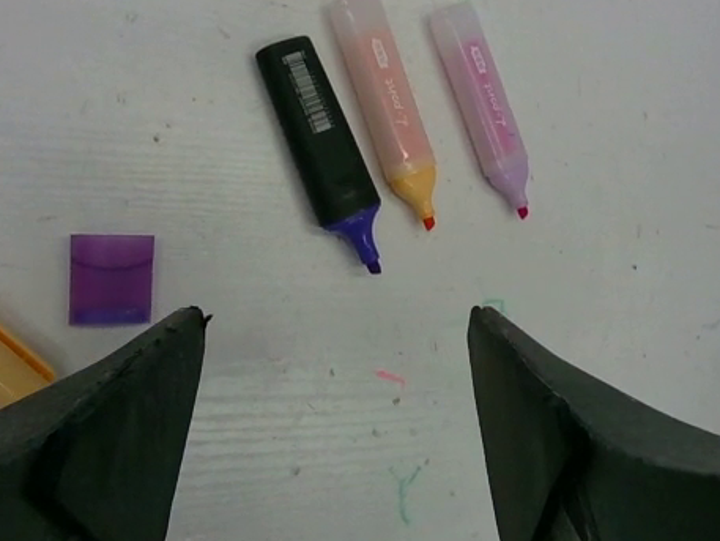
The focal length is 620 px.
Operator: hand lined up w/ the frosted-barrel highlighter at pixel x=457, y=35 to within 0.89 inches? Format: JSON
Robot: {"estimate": false}
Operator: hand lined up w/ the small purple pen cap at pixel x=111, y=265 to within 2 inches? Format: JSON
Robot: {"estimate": false}
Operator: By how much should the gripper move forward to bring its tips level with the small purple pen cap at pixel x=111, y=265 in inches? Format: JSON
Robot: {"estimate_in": 1.7}
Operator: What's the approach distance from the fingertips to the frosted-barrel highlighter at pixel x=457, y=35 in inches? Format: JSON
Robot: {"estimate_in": 6.3}
